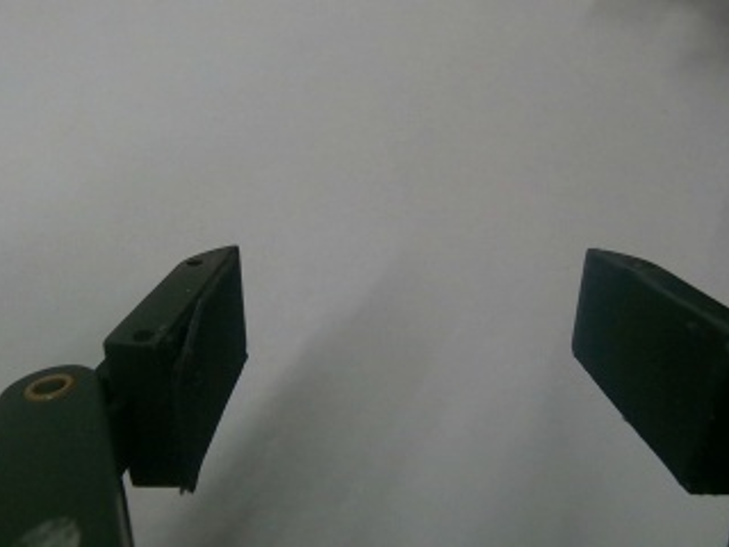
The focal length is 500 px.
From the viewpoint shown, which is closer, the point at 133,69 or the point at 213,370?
the point at 213,370

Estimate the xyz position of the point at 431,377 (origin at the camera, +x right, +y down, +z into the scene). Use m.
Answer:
(0.020, 0.031, 0.147)

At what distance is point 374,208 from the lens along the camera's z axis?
0.174 m

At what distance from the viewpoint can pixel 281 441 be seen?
0.132m

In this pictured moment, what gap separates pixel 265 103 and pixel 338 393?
4.55 inches

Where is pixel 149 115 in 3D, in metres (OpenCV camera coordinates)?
(-0.079, -0.058, 0.179)

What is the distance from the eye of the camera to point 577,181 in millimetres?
196

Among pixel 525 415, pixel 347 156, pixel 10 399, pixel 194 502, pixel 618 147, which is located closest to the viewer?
pixel 10 399

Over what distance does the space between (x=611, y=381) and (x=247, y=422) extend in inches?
3.57

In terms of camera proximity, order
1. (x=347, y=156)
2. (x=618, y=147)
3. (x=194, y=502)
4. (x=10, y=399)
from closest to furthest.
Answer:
(x=10, y=399) → (x=194, y=502) → (x=347, y=156) → (x=618, y=147)

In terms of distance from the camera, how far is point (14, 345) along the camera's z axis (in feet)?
0.438

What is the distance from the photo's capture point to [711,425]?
2.71 inches

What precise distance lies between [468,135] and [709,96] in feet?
0.444

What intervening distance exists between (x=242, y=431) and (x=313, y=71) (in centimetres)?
14.5

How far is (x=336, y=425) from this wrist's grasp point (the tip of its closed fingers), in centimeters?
5.0

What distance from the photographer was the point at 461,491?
13.3 centimetres

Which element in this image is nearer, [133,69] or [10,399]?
[10,399]

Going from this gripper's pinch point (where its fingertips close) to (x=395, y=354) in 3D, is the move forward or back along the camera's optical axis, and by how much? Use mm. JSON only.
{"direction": "forward", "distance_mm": 37}

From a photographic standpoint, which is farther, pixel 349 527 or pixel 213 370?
pixel 349 527

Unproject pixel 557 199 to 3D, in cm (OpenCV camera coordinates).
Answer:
(7.4, -2.8, 19.0)

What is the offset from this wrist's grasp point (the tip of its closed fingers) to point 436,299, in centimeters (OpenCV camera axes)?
(1.4, 0.6, 4.9)

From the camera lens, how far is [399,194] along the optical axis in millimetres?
179

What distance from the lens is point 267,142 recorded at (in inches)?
7.14

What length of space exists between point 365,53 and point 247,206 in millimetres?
96

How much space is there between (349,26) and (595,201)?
0.430 feet

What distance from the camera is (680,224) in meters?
0.193

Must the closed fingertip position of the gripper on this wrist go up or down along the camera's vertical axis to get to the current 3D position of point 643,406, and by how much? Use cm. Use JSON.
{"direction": "down", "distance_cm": 2.0}
